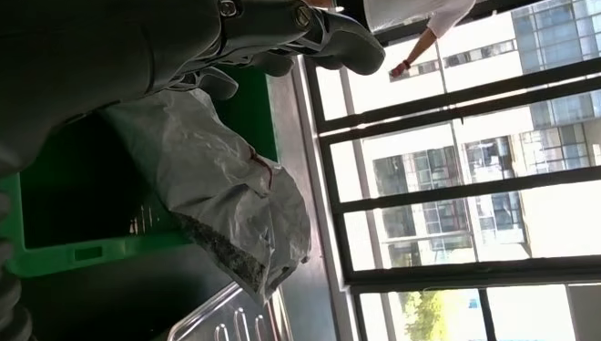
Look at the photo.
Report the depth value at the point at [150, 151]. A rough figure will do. The camera is 14 inches from the point at [150, 151].
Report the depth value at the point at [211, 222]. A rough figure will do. The camera is 14 inches from the point at [211, 222].
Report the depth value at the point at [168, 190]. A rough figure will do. The camera is 14 inches from the point at [168, 190].
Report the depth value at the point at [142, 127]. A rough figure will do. The camera is 14 inches from the point at [142, 127].
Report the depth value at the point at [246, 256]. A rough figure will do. The camera is 14 inches from the point at [246, 256].
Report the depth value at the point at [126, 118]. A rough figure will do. The camera is 14 inches from the point at [126, 118].
